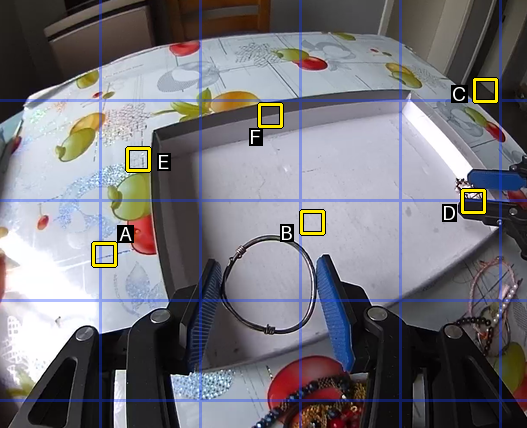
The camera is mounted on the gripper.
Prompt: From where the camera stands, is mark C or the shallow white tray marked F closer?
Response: The shallow white tray marked F.

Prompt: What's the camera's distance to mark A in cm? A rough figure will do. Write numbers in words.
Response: Nineteen centimetres.

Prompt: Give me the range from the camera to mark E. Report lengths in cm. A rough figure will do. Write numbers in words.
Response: Twenty-four centimetres.

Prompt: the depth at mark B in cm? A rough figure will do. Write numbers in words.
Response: Twenty-one centimetres.

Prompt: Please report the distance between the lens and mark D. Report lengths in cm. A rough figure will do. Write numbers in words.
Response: Sixteen centimetres.

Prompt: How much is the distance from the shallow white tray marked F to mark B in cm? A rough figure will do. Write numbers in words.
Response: Eleven centimetres.

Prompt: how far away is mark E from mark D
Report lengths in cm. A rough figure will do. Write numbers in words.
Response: Thirty-one centimetres.

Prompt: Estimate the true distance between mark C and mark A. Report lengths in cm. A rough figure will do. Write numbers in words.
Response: Three hundred fifty-six centimetres.

